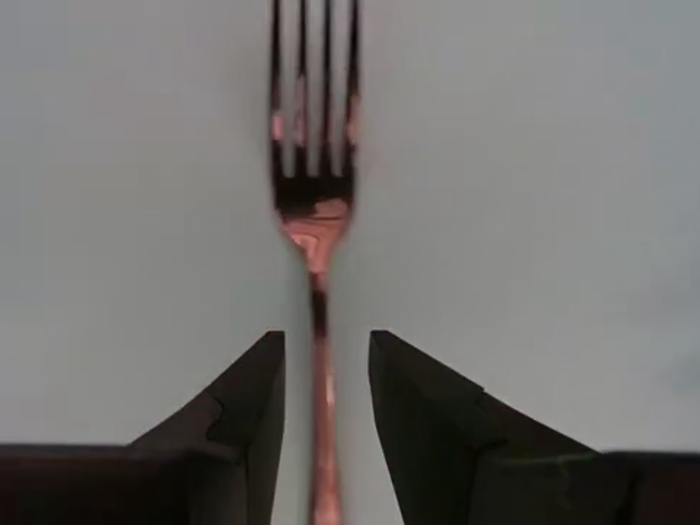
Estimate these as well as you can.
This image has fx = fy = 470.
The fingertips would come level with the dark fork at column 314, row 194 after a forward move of 1.4 inches.
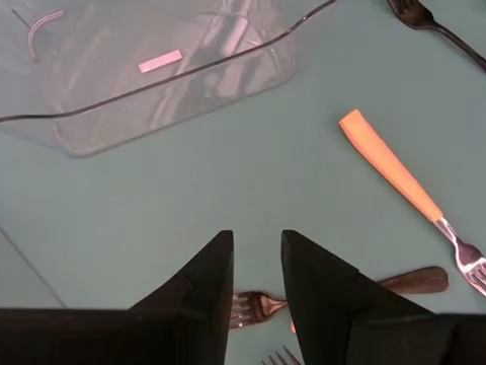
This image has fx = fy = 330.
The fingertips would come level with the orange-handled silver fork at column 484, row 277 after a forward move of 4.6 inches.
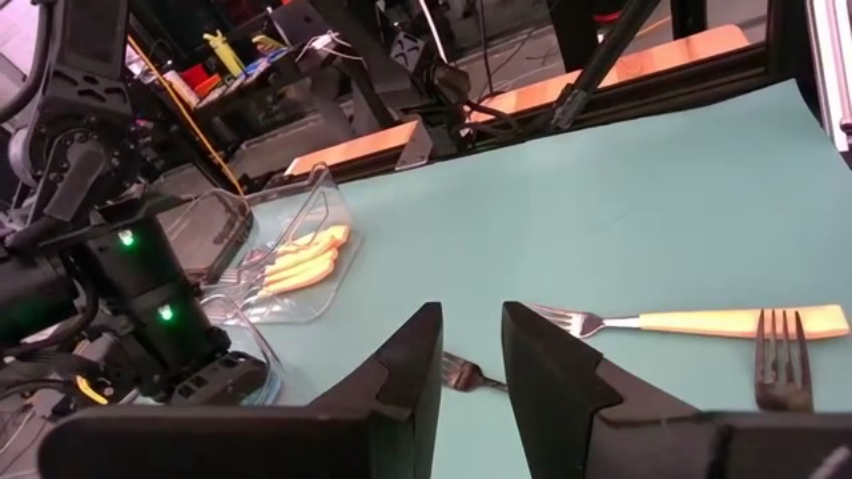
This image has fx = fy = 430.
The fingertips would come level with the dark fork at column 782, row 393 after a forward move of 4.1 inches.
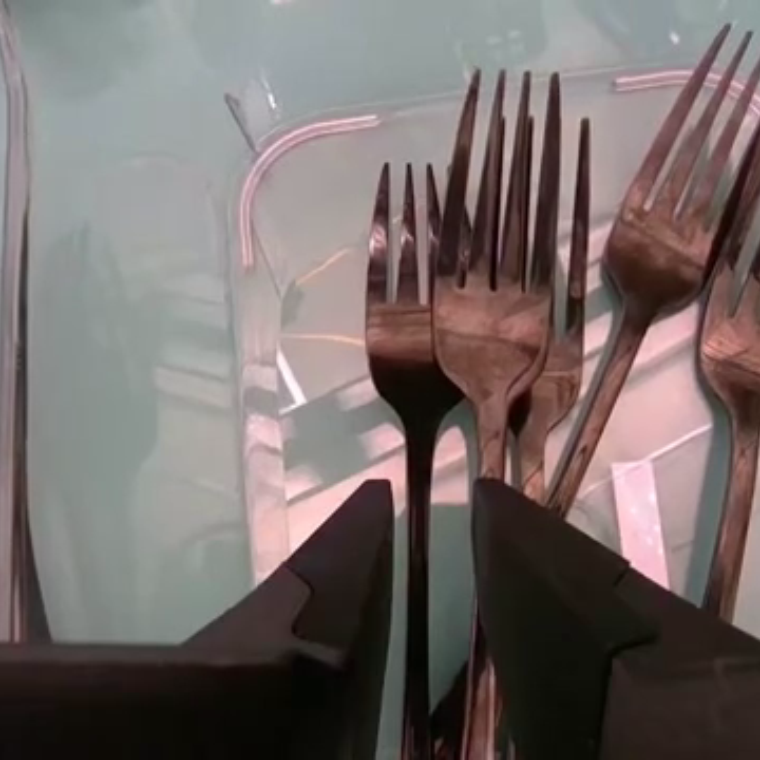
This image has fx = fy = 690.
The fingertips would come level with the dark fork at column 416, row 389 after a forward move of 1.8 inches.
